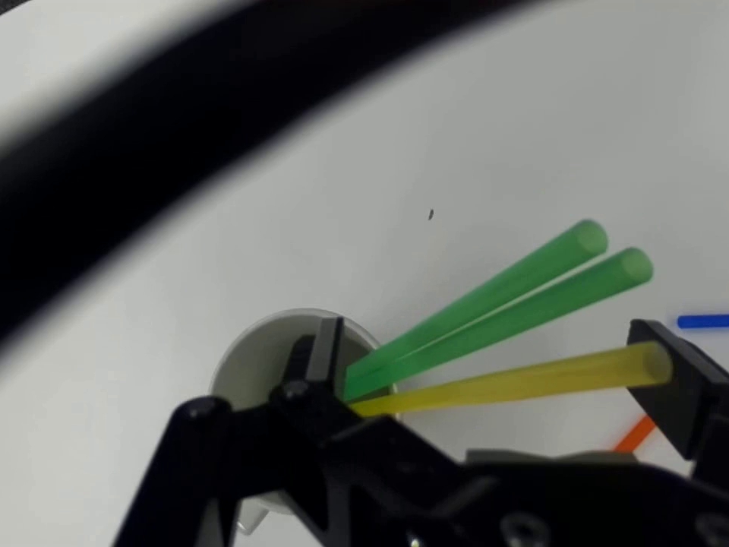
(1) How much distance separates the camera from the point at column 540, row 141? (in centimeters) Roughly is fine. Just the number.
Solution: 33
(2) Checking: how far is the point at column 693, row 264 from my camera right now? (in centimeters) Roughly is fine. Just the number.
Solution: 31
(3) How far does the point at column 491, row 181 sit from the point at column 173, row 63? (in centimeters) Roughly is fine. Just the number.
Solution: 25
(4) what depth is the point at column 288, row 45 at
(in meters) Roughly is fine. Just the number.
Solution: 0.38
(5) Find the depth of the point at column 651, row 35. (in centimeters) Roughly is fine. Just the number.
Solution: 33
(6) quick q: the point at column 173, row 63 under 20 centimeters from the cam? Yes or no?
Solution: no
